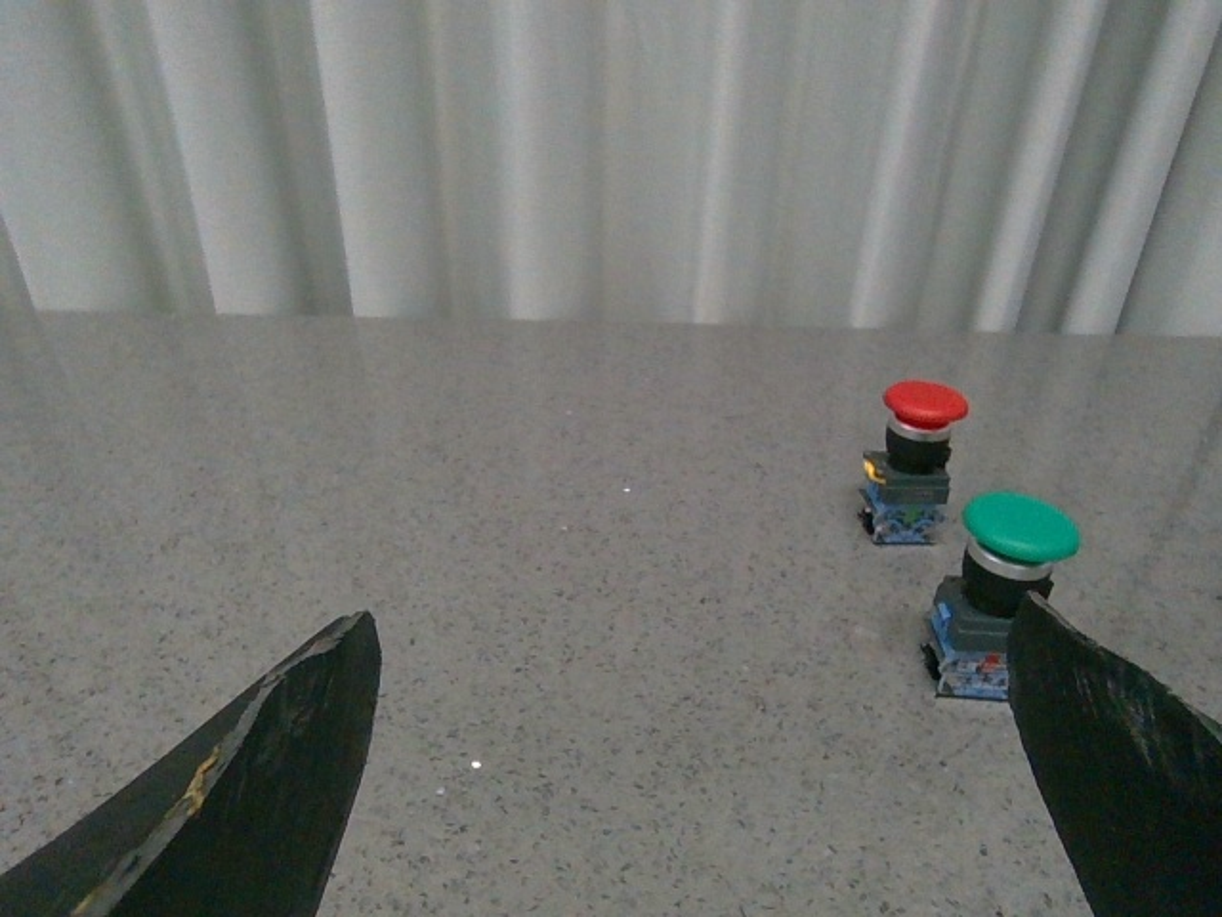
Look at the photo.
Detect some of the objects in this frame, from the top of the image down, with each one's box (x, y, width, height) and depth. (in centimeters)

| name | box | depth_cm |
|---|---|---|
| bottle with red cap | [859, 380, 109, 164] | 36.4 |
| bottle with green cap | [922, 491, 159, 210] | 25.9 |

